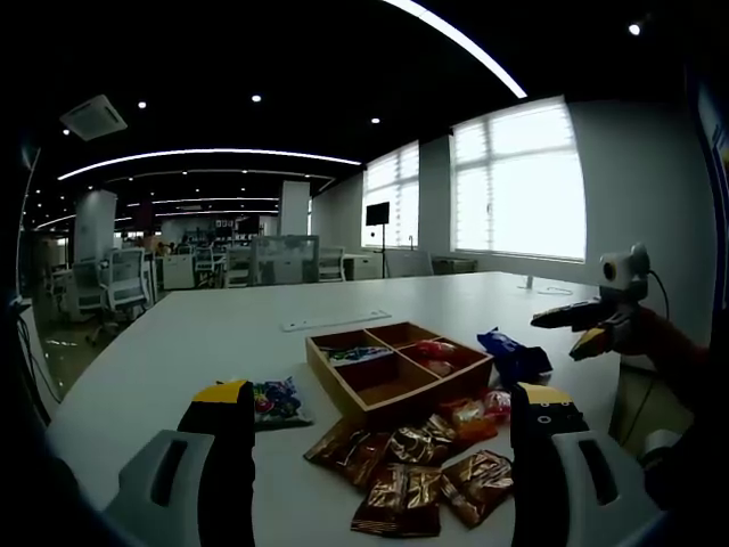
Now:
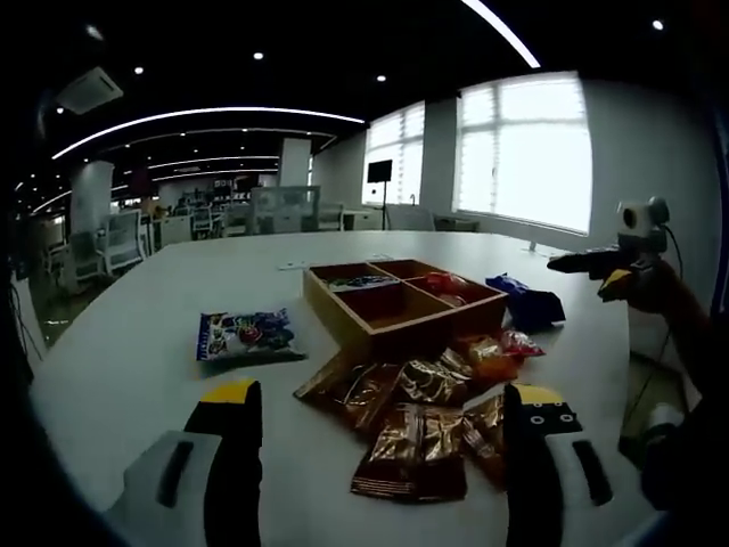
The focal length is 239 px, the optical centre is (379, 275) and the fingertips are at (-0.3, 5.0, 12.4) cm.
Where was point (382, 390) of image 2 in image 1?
[375, 453]
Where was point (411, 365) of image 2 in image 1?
[400, 432]
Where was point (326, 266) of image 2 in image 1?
[326, 335]
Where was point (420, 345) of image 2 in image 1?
[409, 414]
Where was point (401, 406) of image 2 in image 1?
[391, 466]
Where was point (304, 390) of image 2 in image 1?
[312, 453]
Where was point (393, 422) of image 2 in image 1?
[383, 479]
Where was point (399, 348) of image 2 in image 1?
[389, 418]
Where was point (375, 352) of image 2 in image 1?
[369, 424]
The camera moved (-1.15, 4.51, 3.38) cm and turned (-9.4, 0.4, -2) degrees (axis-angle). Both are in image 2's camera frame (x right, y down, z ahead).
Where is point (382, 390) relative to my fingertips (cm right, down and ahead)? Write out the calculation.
Match in image 1: (375, 453)
Lens distortion: too large to triangulate
Estimated depth ~ 15.1 cm
Right of the camera ~ 0.2 cm
Down from the camera ~ 7.9 cm
Offset = (right, down, depth) - fingertips = (0.2, 7.9, 15.1) - (-0.3, 5.0, 12.4) = (0.5, 2.9, 2.7) cm
If I closed now, would that point be between the fingertips? no
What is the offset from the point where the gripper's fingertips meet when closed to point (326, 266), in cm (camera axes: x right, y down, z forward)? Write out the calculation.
Match in image 1: (326, 335)
Lens distortion: too large to triangulate
Estimated depth ~ 35.3 cm
Right of the camera ~ -8.0 cm
Down from the camera ~ -1.4 cm
Offset = (right, down, depth) - fingertips = (-8.0, -1.4, 35.3) - (-0.3, 5.0, 12.4) = (-7.7, -6.4, 22.9) cm
If I closed now, would that point be between the fingertips? no
